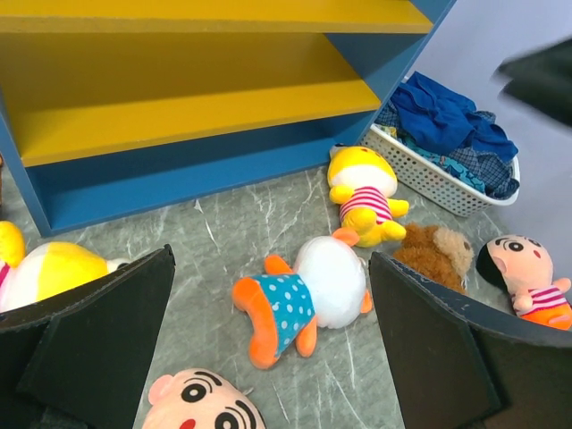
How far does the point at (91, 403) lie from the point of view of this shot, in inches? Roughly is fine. 3 in
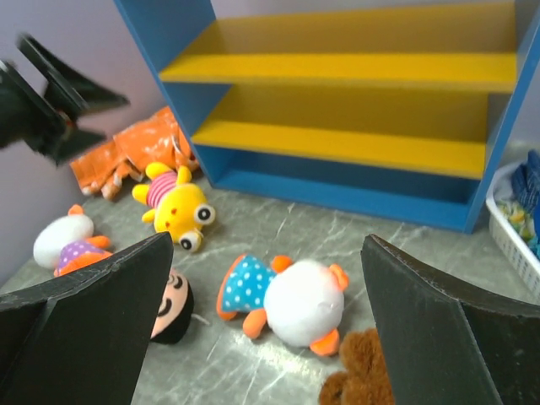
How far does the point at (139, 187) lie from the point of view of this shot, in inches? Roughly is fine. 28 in
